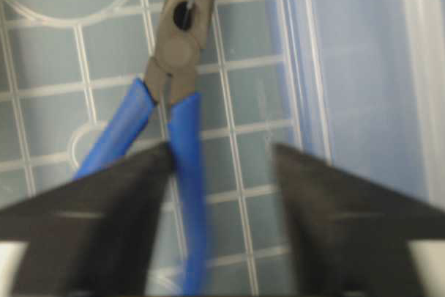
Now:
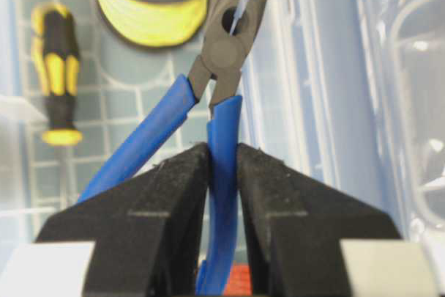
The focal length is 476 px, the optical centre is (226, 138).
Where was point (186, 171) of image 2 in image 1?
on the gripper
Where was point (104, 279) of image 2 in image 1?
on the gripper
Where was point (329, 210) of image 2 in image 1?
on the gripper
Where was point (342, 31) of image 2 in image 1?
out of view
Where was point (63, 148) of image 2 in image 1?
out of view
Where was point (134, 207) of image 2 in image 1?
on the gripper
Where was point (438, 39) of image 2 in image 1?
out of view
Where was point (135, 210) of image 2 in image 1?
on the gripper
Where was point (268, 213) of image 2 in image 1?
on the gripper
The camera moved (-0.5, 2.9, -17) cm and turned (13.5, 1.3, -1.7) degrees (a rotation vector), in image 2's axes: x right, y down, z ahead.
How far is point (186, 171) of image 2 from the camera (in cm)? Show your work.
Same point in image 1: it moves with the camera, so can't triangulate
Depth by eye ≈ 11.9 cm
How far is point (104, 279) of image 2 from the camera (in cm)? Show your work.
Same point in image 1: it moves with the camera, so can't triangulate
Depth by eye ≈ 7.7 cm
